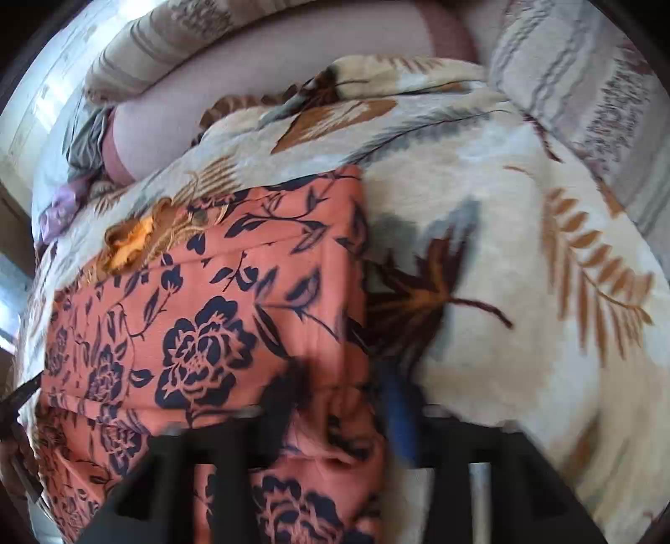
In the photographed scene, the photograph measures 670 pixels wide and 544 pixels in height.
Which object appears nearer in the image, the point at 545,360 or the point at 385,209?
the point at 545,360

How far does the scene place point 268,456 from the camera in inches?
2.56

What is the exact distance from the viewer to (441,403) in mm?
109

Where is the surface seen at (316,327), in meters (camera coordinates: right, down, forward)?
(-0.011, 0.016, 0.121)

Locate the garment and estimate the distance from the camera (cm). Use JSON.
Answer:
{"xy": [201, 317], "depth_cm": 14.1}

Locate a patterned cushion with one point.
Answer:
(586, 92)

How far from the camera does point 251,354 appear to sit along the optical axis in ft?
0.407

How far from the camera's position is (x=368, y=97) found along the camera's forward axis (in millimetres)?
272

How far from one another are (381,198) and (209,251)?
132 millimetres

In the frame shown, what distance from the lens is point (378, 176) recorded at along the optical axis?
189mm

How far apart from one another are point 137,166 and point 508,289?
61.2 cm

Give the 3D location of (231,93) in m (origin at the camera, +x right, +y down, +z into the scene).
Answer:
(-0.170, -0.319, 0.290)

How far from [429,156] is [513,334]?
16.1 centimetres

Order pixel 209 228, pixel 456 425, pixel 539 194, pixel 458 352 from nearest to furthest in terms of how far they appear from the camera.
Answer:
pixel 456 425 → pixel 458 352 → pixel 539 194 → pixel 209 228

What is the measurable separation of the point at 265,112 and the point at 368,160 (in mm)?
213

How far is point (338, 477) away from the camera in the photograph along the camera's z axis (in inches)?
3.54

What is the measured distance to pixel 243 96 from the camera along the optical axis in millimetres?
281

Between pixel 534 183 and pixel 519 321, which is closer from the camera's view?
pixel 519 321

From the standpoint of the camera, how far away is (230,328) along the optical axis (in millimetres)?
132
